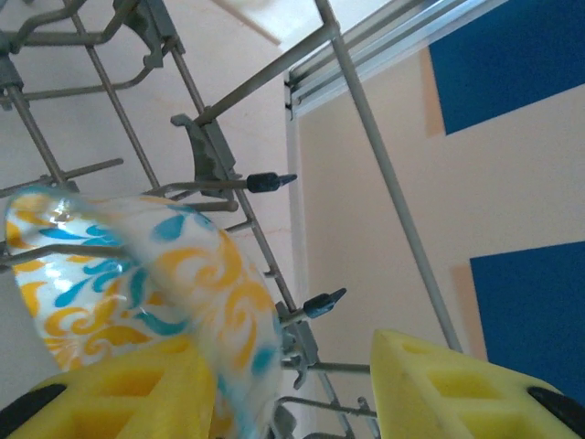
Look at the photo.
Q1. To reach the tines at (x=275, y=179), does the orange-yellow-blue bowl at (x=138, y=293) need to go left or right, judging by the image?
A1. right

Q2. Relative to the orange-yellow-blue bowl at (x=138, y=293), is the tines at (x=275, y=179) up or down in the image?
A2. up

